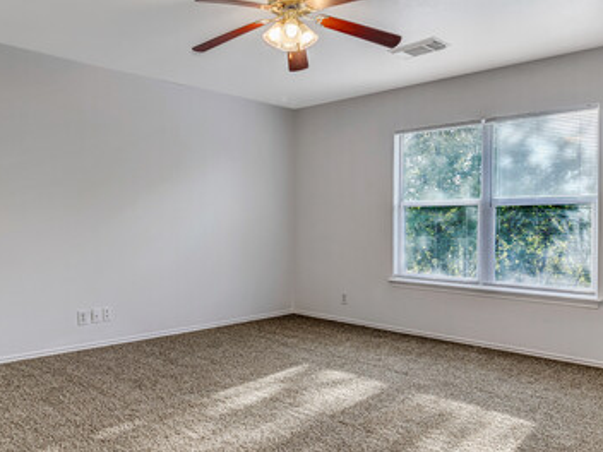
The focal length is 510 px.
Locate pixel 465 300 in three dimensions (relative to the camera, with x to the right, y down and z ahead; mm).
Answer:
(1544, 710, 4900)

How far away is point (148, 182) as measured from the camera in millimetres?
4946

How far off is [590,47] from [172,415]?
4.16 m

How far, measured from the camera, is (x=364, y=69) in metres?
4.66

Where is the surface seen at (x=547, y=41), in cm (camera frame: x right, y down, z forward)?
(188, -142, 403)

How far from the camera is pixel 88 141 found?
4497 mm

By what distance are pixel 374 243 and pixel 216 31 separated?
2.86 m

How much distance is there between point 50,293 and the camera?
4246mm

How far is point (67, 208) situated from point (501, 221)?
3893 mm

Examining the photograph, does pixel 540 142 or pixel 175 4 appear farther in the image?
pixel 540 142

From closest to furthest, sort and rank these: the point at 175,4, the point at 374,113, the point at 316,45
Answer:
the point at 175,4 → the point at 316,45 → the point at 374,113

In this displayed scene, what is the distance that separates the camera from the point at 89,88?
4.50 meters

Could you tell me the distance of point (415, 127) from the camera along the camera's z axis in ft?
17.3

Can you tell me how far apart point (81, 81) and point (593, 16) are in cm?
402

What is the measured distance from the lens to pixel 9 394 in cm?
326

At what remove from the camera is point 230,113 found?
18.7ft

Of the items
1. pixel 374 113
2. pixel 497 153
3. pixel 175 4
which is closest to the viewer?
pixel 175 4

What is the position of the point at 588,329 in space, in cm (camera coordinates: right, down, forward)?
(230, 84, 420)

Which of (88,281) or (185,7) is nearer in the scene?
(185,7)

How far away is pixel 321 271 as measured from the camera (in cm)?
614

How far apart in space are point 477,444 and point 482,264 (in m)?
2.38

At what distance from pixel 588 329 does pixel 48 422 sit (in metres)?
4.02
